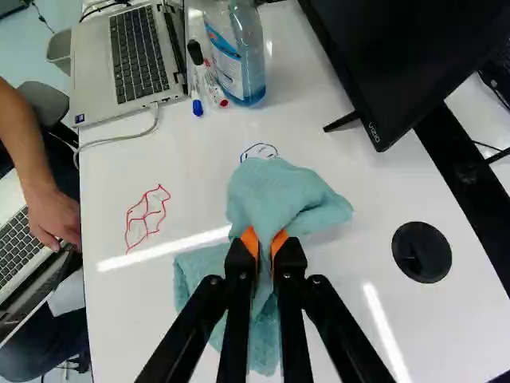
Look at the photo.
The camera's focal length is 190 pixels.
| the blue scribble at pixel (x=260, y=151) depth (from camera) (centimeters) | 33.9 |
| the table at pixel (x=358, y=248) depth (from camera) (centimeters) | 28.8 |
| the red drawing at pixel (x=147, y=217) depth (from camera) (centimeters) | 31.1 |
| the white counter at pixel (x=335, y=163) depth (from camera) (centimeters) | 32.9 |
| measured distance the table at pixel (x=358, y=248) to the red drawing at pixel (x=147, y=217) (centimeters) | 33.8 |
